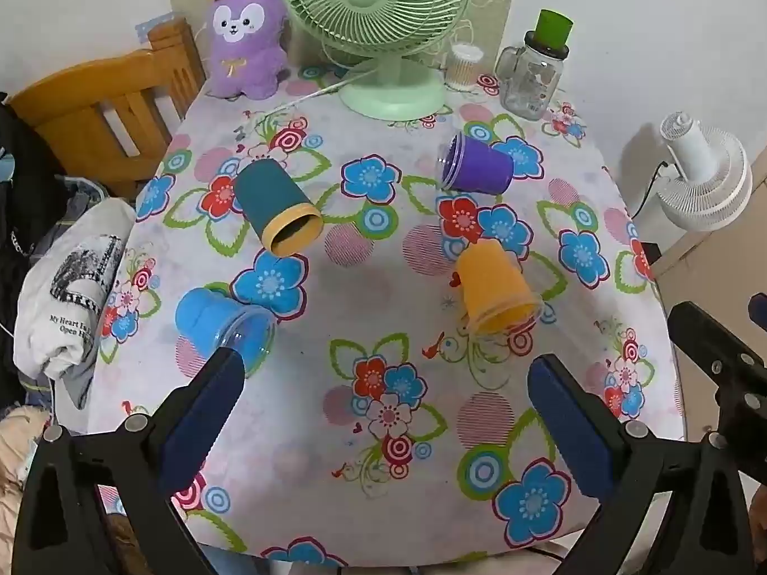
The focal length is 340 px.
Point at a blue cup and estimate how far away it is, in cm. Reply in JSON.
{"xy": [211, 320], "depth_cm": 26.0}
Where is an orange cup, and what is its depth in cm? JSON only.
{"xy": [499, 300], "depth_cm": 28.2}
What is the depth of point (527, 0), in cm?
44.2
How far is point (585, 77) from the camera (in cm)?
56.8
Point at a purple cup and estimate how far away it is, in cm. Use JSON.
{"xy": [471, 166], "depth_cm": 37.4}
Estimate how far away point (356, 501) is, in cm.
24.7
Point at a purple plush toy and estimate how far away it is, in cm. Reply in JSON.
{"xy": [248, 13], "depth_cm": 40.0}
